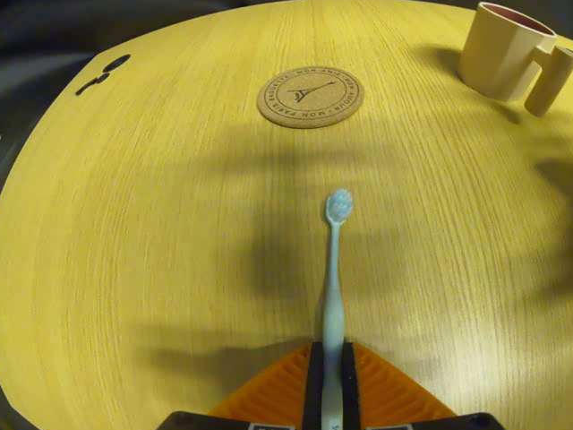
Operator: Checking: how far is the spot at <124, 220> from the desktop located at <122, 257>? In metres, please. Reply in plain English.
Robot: From the spot at <124, 220> to the desktop located at <122, 257> it is 0.034m.
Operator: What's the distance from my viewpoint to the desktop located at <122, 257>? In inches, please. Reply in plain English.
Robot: Looking through the camera, the desktop located at <122, 257> is about 7.4in away.
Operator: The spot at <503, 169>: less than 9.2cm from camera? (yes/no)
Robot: No
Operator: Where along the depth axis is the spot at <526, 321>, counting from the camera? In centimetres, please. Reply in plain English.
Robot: From where the picture was taken, the spot at <526, 321> is about 11.8cm away.
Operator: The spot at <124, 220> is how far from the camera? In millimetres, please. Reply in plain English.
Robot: The camera is separated from the spot at <124, 220> by 203mm.
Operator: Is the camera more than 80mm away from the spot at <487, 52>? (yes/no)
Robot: Yes
